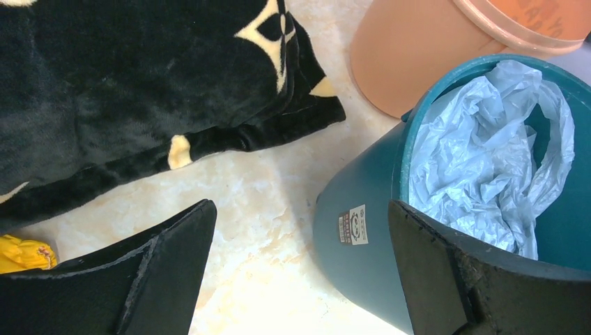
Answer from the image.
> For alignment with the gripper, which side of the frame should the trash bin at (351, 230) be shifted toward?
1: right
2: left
2
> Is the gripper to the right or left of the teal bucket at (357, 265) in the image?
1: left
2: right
1
